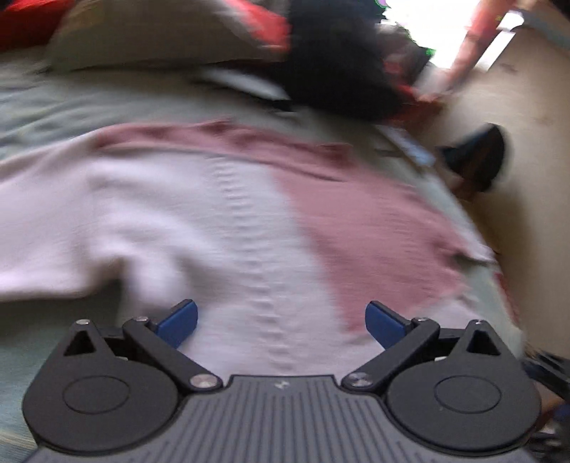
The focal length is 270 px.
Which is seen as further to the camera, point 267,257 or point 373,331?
point 267,257

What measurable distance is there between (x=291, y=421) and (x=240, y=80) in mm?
538

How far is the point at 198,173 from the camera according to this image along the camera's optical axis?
0.221 metres

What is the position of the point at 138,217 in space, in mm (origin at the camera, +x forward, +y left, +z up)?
(160, 97, 16)

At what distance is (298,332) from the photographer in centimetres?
16.9

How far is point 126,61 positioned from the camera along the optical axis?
299 mm

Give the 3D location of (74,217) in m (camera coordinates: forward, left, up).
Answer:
(0.134, 0.135, 0.015)

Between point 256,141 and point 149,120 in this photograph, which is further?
point 256,141

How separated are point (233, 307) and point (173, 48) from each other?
17.05 inches

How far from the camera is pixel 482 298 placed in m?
0.388

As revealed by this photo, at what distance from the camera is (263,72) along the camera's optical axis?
1.698 feet

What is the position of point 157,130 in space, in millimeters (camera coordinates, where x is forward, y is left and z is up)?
(231, 125, 111)

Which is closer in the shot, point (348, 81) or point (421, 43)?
point (348, 81)

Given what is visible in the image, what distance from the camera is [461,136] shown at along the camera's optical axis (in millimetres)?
1491

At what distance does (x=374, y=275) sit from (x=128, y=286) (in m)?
0.209

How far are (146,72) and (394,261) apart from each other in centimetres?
46.2

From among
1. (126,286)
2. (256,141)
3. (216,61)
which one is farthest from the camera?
(216,61)

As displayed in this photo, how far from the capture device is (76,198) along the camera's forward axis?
142mm

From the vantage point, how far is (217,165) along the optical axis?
241mm

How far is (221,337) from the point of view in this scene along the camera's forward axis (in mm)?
143

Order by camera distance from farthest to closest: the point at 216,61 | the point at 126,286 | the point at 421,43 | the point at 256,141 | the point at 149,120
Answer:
the point at 421,43 → the point at 216,61 → the point at 256,141 → the point at 149,120 → the point at 126,286

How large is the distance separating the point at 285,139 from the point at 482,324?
33.2cm

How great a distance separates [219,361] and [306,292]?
8.5 centimetres
